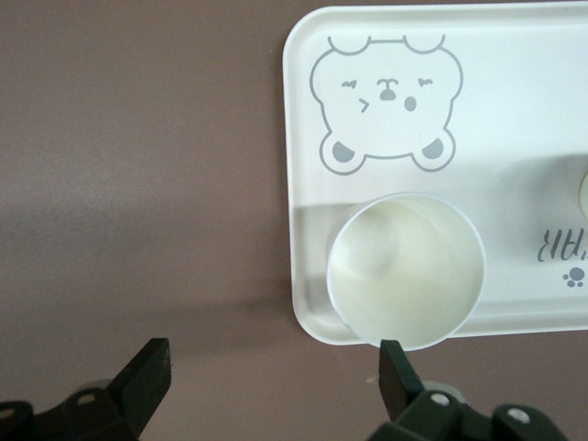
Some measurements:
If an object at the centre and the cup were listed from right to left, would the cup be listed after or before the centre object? before
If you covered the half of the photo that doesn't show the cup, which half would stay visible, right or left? right
